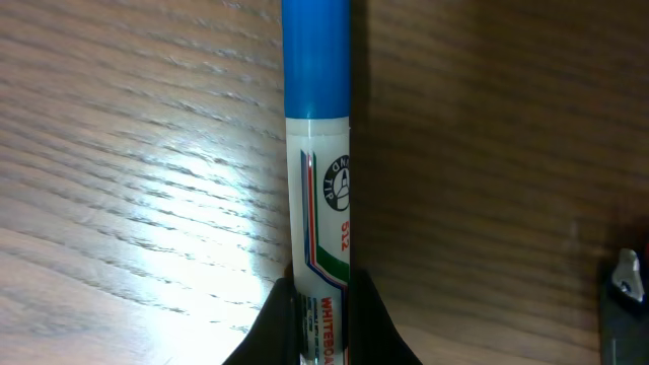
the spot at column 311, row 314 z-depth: 7.3 cm
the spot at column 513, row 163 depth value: 8.9 cm
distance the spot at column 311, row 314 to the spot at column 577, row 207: 8.0 cm
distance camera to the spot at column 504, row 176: 9.0 cm
